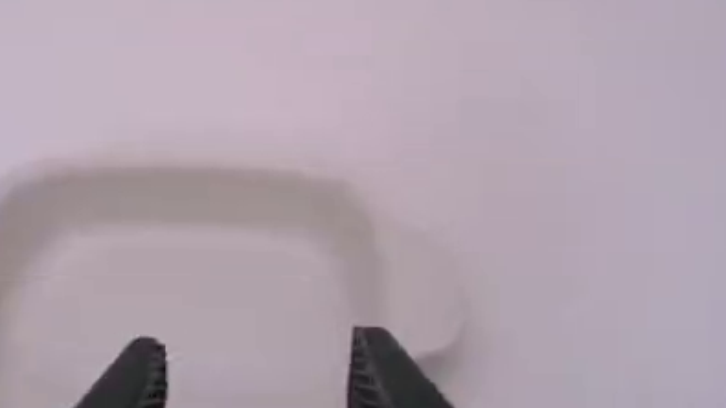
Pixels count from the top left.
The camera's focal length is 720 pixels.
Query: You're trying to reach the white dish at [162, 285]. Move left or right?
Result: left
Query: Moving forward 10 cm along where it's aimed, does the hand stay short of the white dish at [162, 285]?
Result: yes
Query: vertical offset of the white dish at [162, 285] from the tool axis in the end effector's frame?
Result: down 15.3 cm
